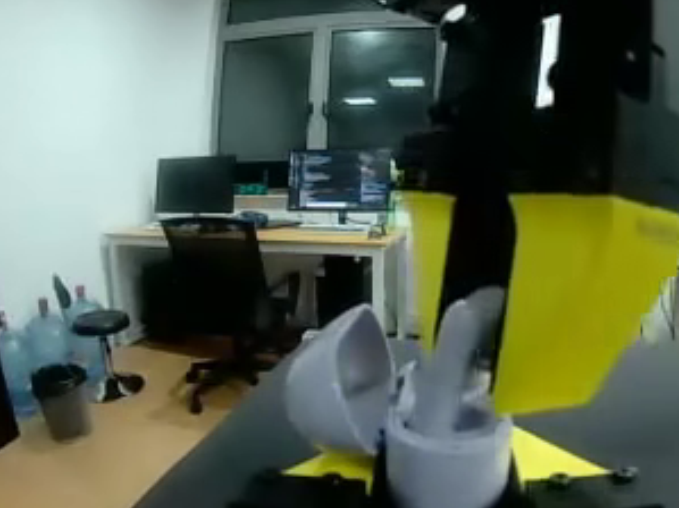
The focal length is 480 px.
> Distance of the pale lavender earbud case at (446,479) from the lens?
3.0 inches
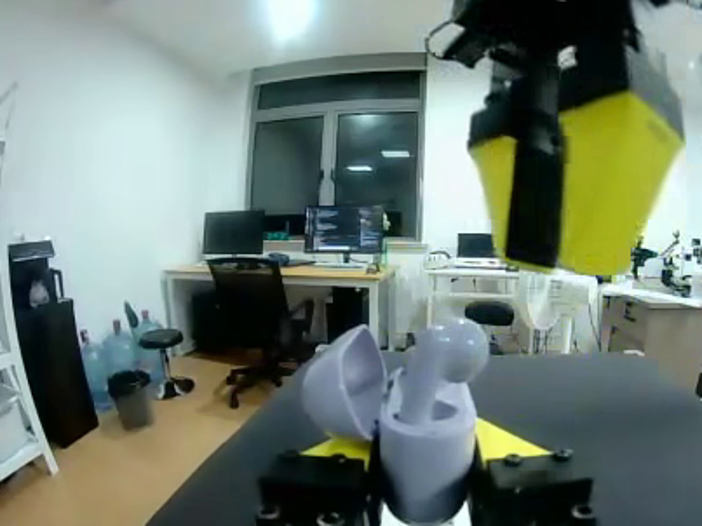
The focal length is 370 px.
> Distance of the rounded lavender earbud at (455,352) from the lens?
3.1 inches
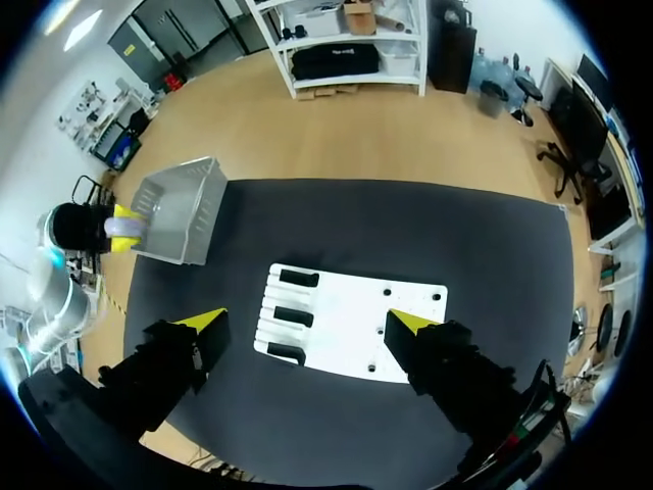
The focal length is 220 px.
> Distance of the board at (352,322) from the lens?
12.2 inches
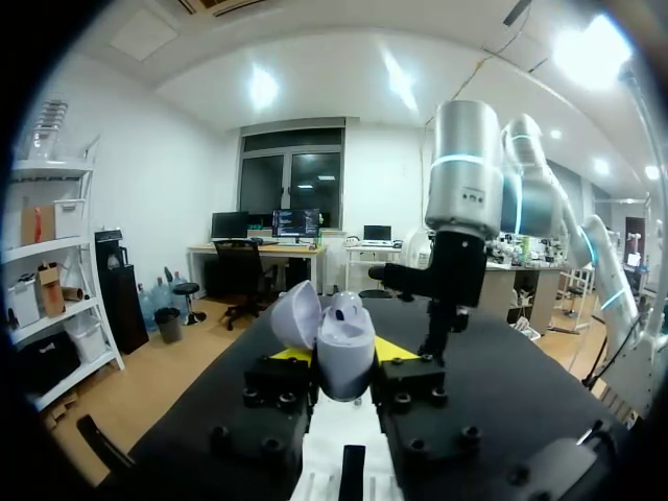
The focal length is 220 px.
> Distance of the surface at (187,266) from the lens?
88.2 inches
